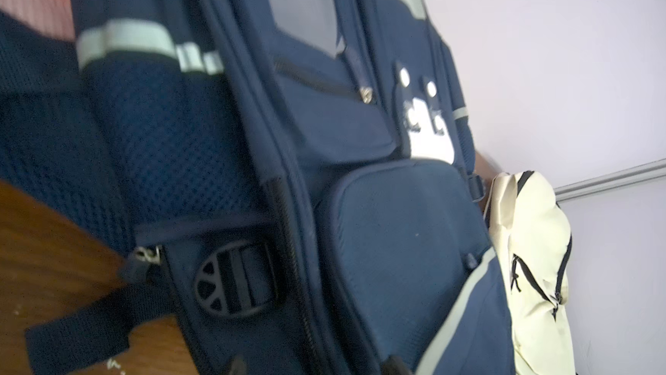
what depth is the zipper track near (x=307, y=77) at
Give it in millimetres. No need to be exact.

around 139 mm

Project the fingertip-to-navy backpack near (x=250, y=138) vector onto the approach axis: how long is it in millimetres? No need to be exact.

around 43 mm

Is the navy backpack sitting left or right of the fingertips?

left

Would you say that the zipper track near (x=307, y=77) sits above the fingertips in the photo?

yes

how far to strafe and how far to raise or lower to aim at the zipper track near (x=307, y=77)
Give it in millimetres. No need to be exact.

1 mm left / 81 mm up

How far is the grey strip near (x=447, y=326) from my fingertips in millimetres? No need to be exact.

around 105 mm

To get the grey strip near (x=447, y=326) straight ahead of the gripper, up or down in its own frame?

down

